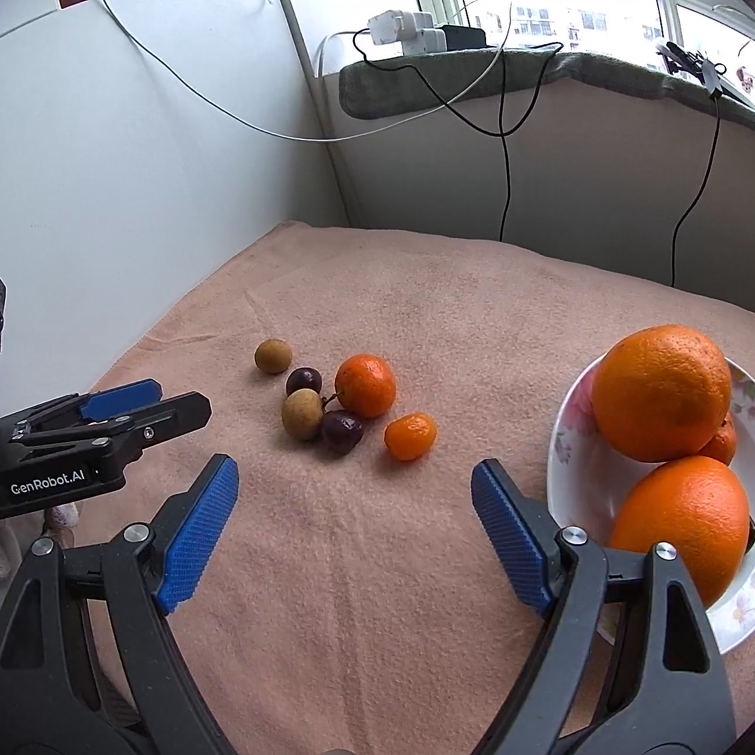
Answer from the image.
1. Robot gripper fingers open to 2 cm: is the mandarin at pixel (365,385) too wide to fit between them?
yes
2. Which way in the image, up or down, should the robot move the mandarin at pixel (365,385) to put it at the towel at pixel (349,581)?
down
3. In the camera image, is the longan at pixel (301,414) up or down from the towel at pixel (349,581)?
up
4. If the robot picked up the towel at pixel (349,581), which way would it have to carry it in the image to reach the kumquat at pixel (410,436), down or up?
up
